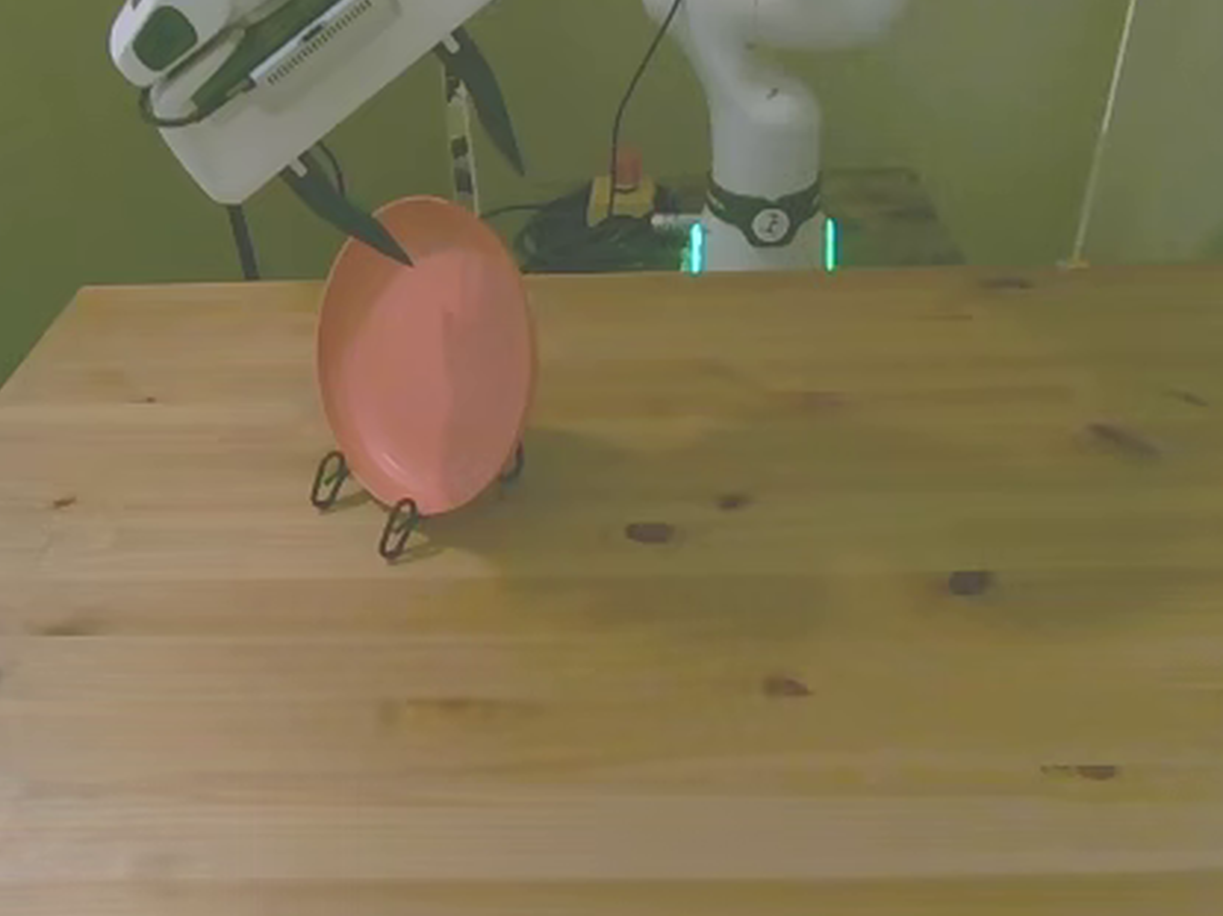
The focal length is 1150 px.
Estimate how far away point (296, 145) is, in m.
0.62
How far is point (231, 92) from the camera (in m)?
0.60
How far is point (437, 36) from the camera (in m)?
0.63
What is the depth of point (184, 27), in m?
0.56
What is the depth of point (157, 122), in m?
0.58
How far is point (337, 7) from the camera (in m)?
0.60
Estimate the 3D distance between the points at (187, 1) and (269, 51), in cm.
5.4
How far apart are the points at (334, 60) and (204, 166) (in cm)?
8.9
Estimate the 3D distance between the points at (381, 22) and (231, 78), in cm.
8.3
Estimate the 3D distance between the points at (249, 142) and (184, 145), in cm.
3.3
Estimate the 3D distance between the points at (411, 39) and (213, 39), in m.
0.10
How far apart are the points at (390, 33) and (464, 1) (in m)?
0.04
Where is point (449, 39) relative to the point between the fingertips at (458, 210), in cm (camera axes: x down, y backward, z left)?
-8.5, 6.5, -0.3
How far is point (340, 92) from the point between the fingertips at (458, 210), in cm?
11.0
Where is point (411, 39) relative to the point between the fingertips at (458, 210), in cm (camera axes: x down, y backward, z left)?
-8.1, 8.0, 1.6
